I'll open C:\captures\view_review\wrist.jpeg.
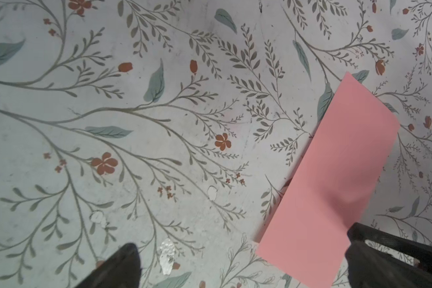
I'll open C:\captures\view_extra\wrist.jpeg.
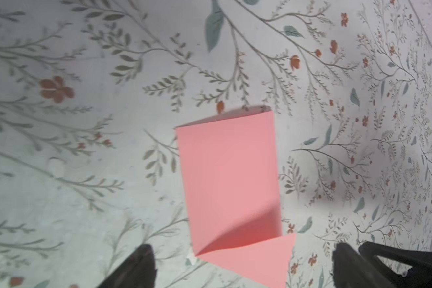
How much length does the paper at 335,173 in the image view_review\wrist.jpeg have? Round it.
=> about 8 inches
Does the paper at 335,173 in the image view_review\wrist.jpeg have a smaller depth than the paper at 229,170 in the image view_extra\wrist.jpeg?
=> nope
